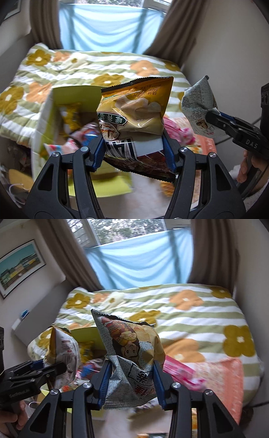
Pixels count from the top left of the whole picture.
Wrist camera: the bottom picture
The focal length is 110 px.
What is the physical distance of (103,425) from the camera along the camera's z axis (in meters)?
0.26

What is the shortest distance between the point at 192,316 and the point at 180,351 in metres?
0.30

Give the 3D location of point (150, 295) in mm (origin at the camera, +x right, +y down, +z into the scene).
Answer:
(153, -305, 1029)

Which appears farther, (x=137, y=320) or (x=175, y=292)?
(x=175, y=292)

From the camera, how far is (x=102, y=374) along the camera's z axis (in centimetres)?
8.8

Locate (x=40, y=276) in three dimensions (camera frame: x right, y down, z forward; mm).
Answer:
(-1223, -722, 1004)

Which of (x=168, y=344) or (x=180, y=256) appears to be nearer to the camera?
(x=168, y=344)

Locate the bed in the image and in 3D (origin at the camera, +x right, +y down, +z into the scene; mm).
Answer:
(195, 319), at (417, -64, 701)

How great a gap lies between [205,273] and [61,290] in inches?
70.28

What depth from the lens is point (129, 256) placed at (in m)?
1.20

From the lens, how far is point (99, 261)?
1.32 m

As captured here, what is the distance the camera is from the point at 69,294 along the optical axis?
1.26m

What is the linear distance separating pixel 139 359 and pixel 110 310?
3.305 ft

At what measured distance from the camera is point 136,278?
141.0 cm

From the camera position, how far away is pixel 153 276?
4.356ft

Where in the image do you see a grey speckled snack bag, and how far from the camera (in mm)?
(130, 349), 111 mm

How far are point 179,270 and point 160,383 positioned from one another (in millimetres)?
1429

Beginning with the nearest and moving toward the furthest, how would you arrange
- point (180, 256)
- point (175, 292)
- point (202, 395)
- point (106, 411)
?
point (202, 395) → point (106, 411) → point (175, 292) → point (180, 256)

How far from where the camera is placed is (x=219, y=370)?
0.943 feet
